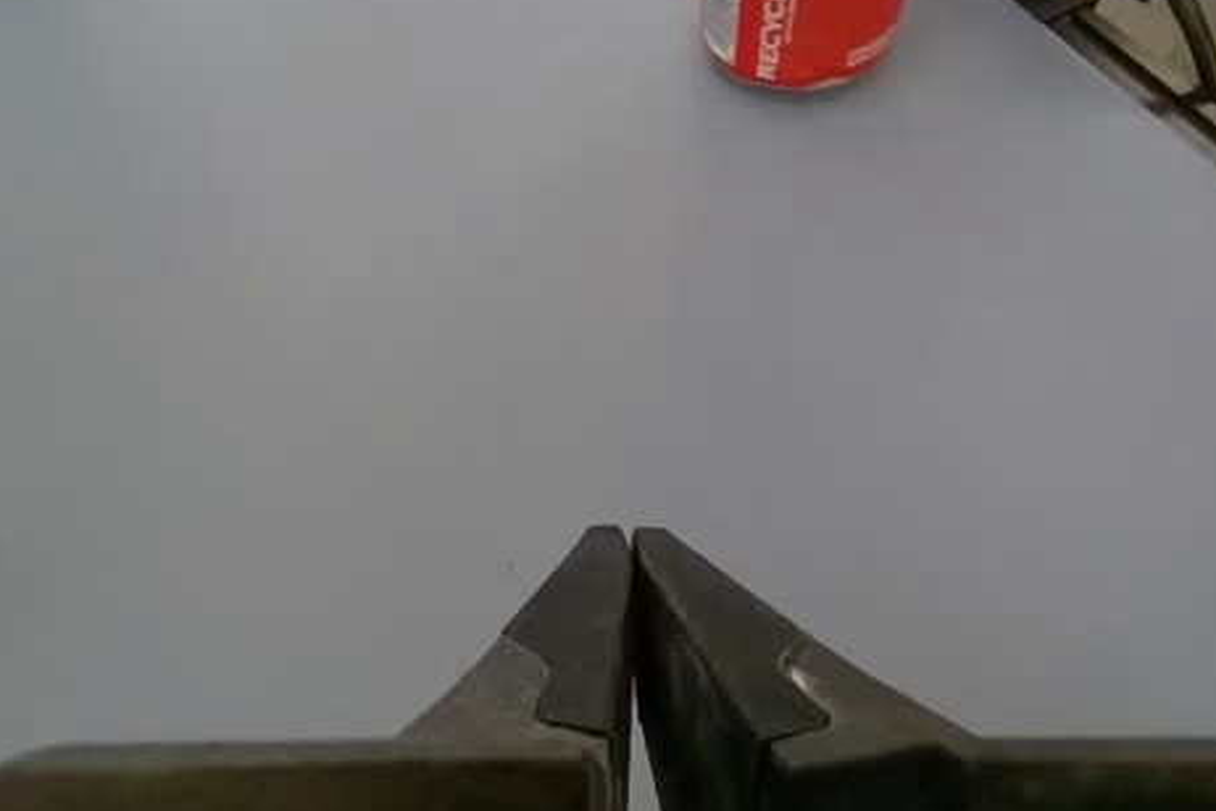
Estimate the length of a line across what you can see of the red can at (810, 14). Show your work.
Real span: about 6.0 cm
Endpoints: (704, 14), (898, 14)
Apparent span = 898 - 704 = 194 px
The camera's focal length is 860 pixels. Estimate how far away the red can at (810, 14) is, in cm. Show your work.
Depth = focal length * real span / apparent span = 860 * 6.0 / 194 = 26.6 cm
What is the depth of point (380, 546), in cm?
22.1
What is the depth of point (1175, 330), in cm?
22.6
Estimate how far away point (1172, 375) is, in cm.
22.0
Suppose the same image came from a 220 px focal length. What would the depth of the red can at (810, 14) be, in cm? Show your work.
Depth = focal length * real span / apparent span = 220 * 6.0 / 194 = 6.8 cm
